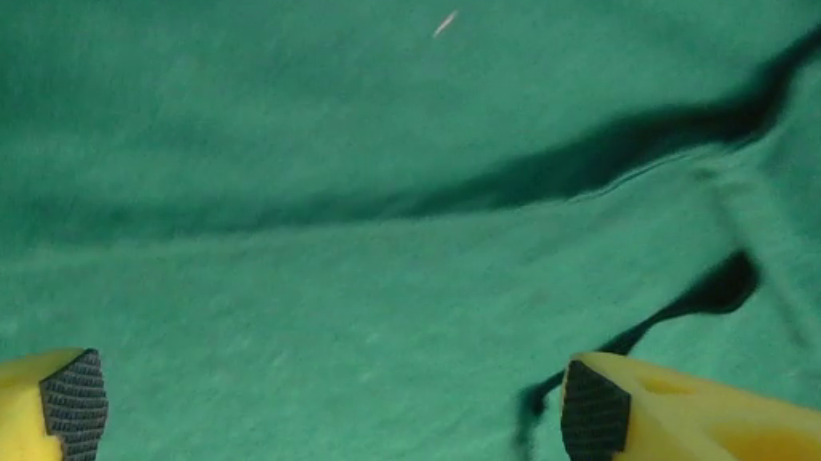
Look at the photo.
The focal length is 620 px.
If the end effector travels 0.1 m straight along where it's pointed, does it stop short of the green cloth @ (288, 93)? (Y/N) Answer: N
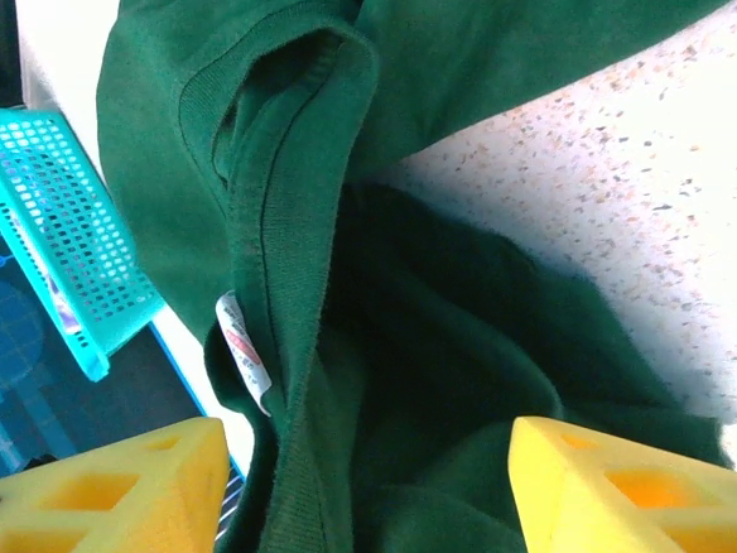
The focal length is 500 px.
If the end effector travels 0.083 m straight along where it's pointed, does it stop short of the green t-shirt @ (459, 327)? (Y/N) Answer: Y
